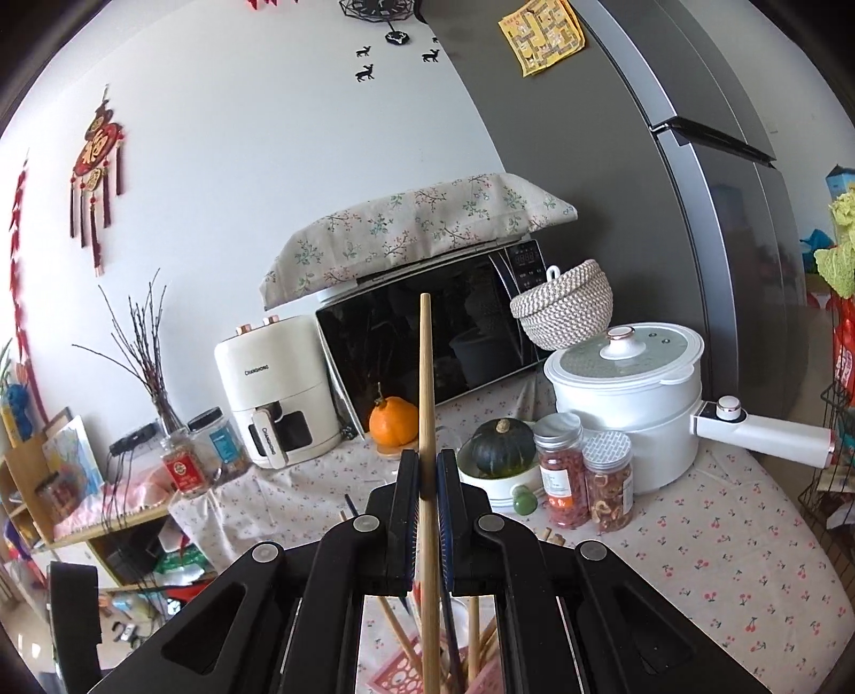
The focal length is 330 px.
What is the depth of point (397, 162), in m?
0.802
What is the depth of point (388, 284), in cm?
54.9
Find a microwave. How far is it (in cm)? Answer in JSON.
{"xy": [369, 326], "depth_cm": 55.7}
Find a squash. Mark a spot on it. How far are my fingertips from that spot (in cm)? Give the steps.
Where the fingertips would meet: pixel (432, 467), depth ≈ 12.9 cm
Squash: pixel (393, 423), depth ≈ 46.8 cm
Forward = object depth − fingertip depth = 46.8 − 12.9 = 33.9 cm
Right of the fingertips ≈ -5.4 cm
Down from the fingertips ≈ 3.0 cm
Total distance = √(forward² + right² + down²) = √(33.9² + (-5.4)² + 3.0²) = 34.5 cm
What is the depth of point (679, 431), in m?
0.312
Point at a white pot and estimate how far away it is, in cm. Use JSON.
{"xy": [634, 379], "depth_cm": 30.8}
